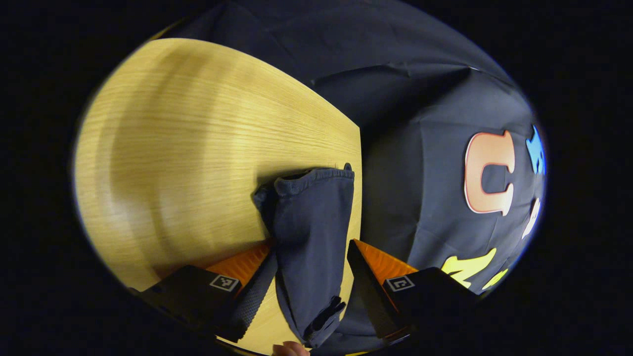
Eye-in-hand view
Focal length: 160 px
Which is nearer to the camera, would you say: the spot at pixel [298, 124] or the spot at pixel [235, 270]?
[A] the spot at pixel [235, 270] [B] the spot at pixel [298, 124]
A
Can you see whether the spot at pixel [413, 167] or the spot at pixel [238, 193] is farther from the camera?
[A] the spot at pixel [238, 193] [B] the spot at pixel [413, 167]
B
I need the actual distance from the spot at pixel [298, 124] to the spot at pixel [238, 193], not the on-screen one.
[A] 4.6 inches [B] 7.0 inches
A
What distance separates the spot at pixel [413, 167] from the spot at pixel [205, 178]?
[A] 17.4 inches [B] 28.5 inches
A
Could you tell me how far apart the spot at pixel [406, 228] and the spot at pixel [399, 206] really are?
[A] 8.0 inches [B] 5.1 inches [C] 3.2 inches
C
